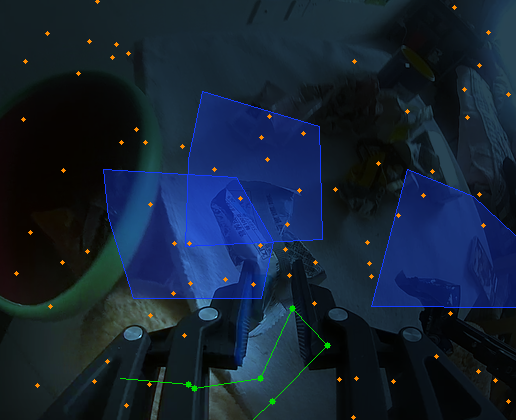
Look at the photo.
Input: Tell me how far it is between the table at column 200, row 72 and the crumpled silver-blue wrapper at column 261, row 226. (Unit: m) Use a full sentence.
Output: As the crow flies, the table at column 200, row 72 to the crumpled silver-blue wrapper at column 261, row 226 is 0.220 m.
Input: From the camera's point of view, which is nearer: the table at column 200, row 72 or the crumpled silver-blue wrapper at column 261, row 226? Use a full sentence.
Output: Of the table at column 200, row 72 and the crumpled silver-blue wrapper at column 261, row 226, the shallower in depth is the crumpled silver-blue wrapper.
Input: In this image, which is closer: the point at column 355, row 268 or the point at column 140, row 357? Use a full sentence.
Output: Of the point at column 355, row 268 and the point at column 140, row 357, nearest the camera position is the point at column 140, row 357.
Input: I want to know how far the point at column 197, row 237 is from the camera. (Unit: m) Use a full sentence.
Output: Seen from the camera, the point at column 197, row 237 lies at a depth of 0.187 m.
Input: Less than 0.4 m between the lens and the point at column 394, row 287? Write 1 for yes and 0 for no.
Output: 1
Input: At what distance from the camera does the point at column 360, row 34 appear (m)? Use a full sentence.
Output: Relative to the camera, the point at column 360, row 34 sits at a depth of 1.206 m.
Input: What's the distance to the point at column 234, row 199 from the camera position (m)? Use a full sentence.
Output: The point at column 234, row 199 is at a depth of 0.123 m.
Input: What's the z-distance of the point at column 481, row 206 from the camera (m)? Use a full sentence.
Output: The point at column 481, row 206 is at a depth of 0.417 m.
